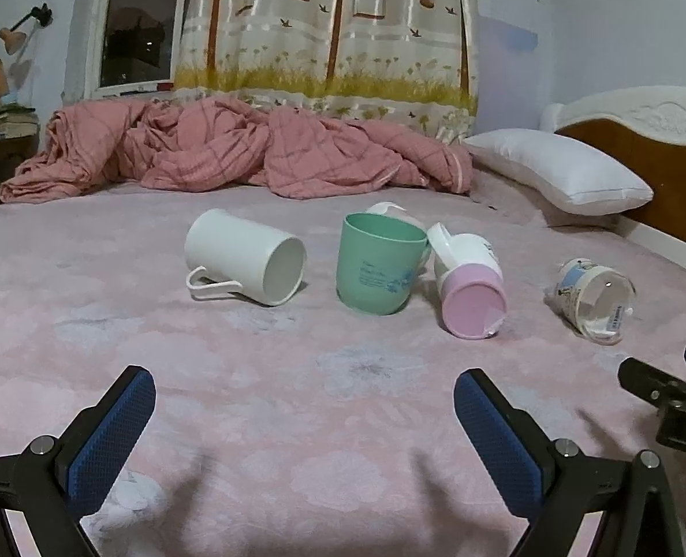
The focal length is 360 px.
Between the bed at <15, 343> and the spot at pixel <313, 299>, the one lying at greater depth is the spot at pixel <313, 299>.
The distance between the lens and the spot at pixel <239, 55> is 108.0 cm.
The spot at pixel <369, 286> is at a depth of 35.2 cm.
